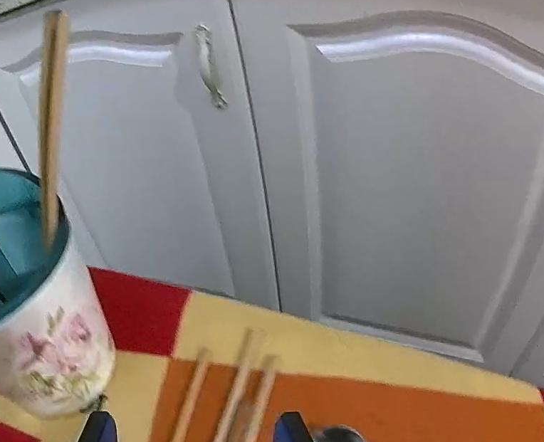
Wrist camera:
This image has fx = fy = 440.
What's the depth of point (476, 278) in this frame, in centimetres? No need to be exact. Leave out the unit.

58

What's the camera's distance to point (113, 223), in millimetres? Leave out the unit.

764

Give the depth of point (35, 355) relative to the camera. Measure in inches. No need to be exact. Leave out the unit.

8

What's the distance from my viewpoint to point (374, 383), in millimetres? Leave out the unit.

262

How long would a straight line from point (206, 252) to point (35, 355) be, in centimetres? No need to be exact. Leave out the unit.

53

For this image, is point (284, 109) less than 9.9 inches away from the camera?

No.

